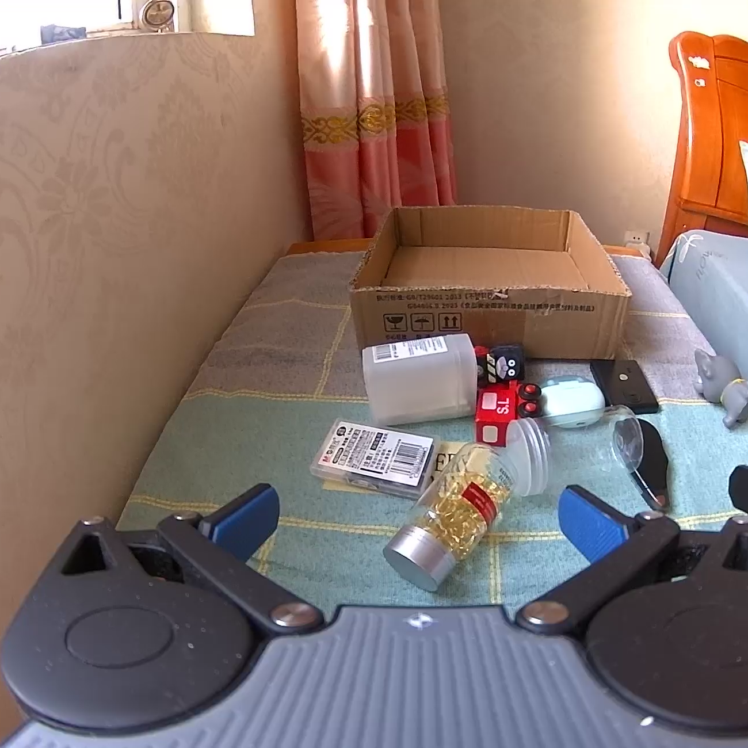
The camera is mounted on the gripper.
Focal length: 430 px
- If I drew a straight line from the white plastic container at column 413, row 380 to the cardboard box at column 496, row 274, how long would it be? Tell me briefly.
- Around 25 cm.
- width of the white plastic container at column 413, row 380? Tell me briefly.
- Approximately 8 cm.
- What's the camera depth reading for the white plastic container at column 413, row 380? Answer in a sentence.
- It's 31 cm away.
